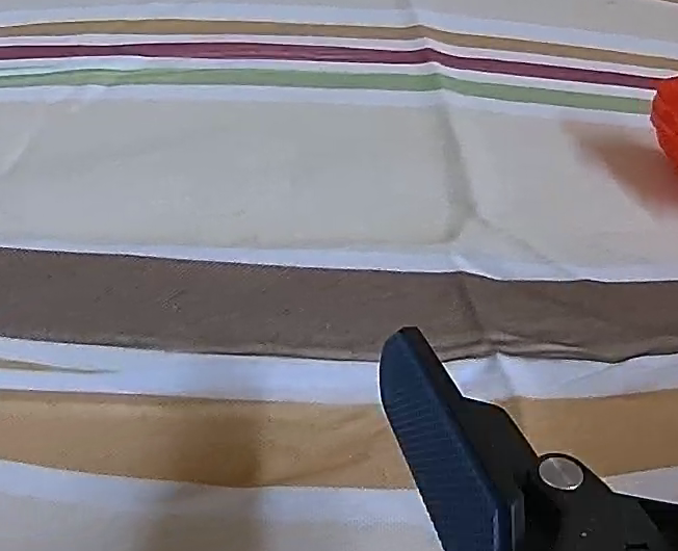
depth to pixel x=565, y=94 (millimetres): 252
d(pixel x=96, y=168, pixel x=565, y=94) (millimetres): 191
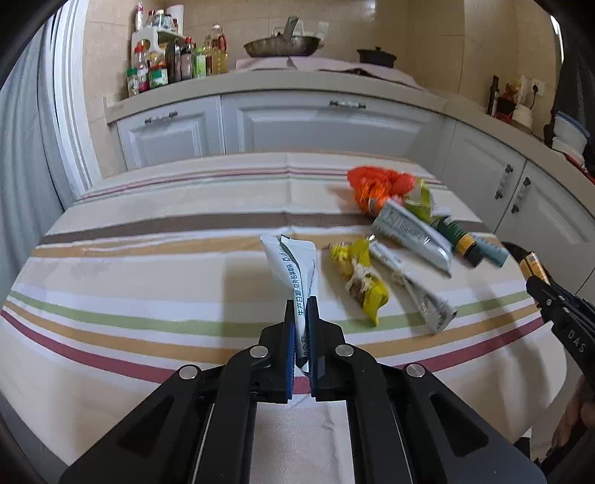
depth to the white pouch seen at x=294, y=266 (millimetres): 127
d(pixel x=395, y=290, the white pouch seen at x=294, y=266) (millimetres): 101
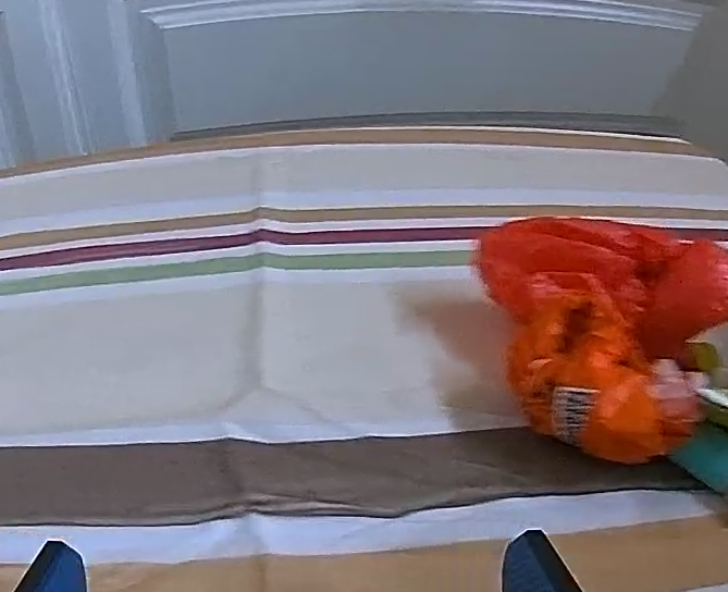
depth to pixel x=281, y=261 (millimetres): 270
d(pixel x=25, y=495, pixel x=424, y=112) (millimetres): 601
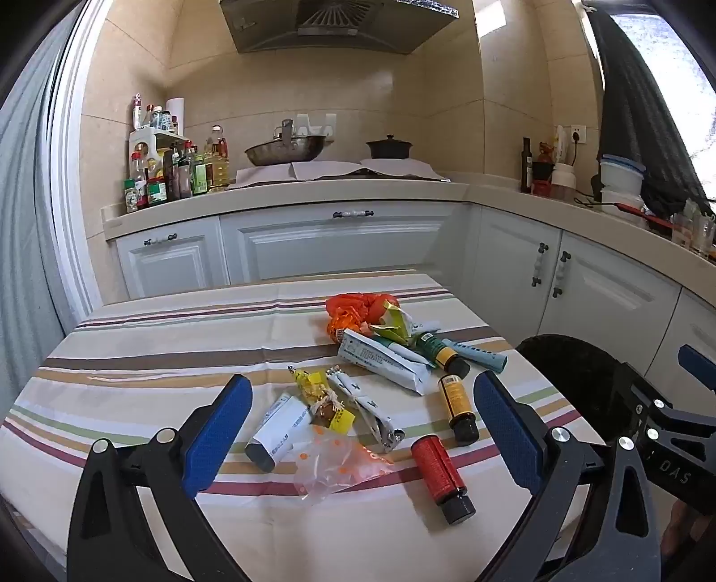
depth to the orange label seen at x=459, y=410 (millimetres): 204
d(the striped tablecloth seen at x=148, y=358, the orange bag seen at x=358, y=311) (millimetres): 298
